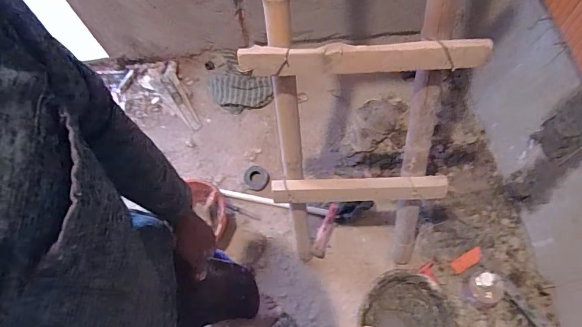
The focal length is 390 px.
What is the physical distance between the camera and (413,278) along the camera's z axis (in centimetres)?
116.9

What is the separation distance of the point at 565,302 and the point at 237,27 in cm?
155.6

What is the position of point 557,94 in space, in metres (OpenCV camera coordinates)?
(0.772, -0.200, 1.044)

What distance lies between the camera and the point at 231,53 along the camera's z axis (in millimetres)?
1752

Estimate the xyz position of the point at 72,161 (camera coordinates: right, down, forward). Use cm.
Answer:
(-12.1, -0.2, 23.1)

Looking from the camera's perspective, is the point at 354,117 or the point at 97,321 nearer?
the point at 97,321

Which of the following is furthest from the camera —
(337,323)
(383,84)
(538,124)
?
(383,84)

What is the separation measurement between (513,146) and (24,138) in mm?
1444

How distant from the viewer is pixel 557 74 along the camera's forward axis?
3.364 ft

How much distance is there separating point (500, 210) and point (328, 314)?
2.403 ft

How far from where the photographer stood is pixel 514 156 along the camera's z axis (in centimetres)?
131.9

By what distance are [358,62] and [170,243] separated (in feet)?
1.527

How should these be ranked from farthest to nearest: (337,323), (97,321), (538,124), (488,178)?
(488,178) > (337,323) > (538,124) > (97,321)

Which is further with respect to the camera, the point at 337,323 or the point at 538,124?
the point at 337,323

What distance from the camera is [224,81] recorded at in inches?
65.83

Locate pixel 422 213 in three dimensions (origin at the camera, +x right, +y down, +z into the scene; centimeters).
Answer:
(48.7, 18.3, 140.3)

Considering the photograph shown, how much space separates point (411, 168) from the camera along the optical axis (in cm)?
101.7

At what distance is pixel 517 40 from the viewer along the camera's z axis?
118.3 centimetres

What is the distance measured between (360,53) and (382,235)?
83.1 centimetres

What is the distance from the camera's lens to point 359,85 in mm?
1670

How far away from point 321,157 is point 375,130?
23.9 centimetres

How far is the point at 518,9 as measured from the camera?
116.1 centimetres

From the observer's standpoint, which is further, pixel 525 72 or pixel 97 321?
pixel 525 72
